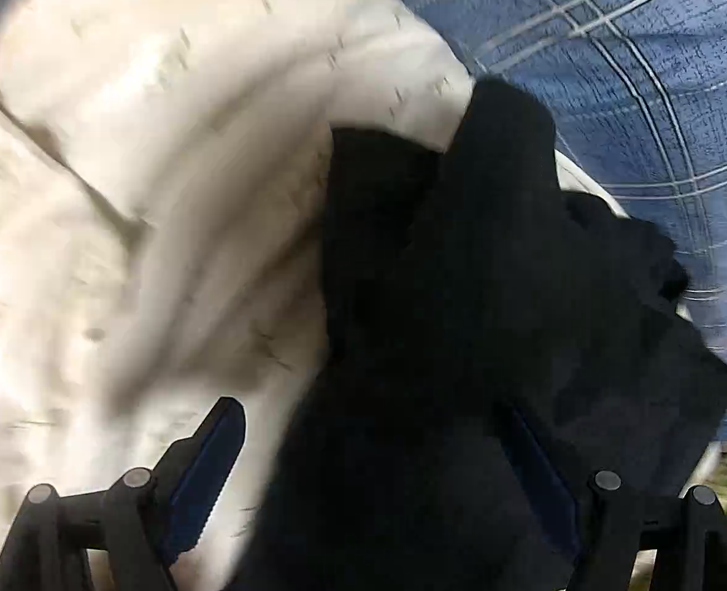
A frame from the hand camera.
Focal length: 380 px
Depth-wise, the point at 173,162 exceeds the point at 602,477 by 6 cm.
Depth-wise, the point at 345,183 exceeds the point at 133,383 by 4 cm.
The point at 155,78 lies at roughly 11 cm from the camera.
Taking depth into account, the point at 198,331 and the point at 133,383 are 3 cm apart.
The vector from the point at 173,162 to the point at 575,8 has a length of 20 cm.
